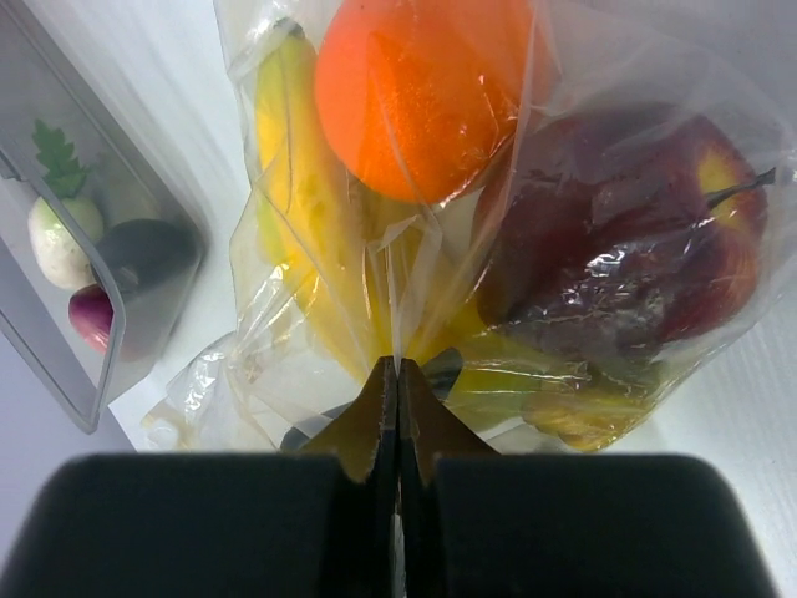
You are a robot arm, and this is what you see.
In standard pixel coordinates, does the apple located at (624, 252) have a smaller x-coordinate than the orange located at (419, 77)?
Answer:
No.
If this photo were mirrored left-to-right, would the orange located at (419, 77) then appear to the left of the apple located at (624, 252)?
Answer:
No.
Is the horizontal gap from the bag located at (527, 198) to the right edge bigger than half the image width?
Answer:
No.
